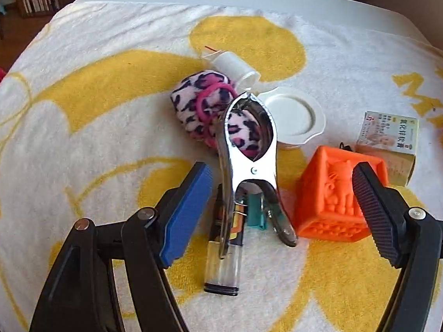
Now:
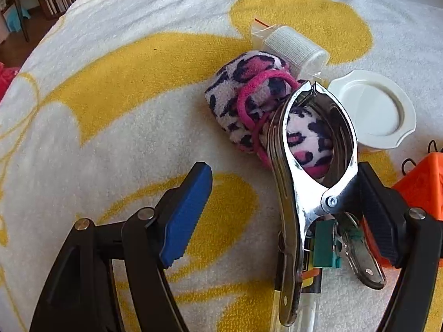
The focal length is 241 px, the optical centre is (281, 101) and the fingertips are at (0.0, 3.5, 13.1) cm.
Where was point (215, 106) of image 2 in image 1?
[178, 103]
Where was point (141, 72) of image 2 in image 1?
[118, 81]
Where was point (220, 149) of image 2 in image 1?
[176, 139]
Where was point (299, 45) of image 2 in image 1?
[236, 67]
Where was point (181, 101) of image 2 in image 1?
[148, 105]
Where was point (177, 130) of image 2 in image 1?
[145, 126]
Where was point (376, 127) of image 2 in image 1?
[290, 129]
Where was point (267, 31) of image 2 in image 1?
[214, 55]
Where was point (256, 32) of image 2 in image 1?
[205, 56]
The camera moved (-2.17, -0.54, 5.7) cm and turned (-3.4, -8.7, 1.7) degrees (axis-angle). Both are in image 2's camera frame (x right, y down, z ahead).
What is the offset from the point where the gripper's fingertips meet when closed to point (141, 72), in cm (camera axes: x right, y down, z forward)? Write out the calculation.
Same point in image 1: (118, 81)
Lens distortion: too large to triangulate
Depth ≈ 17.9 cm
Right of the camera ≈ -11.9 cm
Down from the camera ≈ -2.5 cm
Offset = (right, down, depth) - fingertips = (-11.9, -2.5, 17.9) - (0.0, 3.5, 13.1) = (-11.9, -6.0, 4.8) cm
Would the fingertips close on that exact spot? no
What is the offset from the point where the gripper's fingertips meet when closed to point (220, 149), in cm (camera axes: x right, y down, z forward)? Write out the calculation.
Same point in image 1: (176, 139)
Lens distortion: too large to triangulate
Depth ≈ 14.4 cm
Right of the camera ≈ -3.8 cm
Down from the camera ≈ 3.0 cm
Offset = (right, down, depth) - fingertips = (-3.8, 3.0, 14.4) - (0.0, 3.5, 13.1) = (-3.8, -0.5, 1.3) cm
Would the fingertips close on that exact spot? maybe
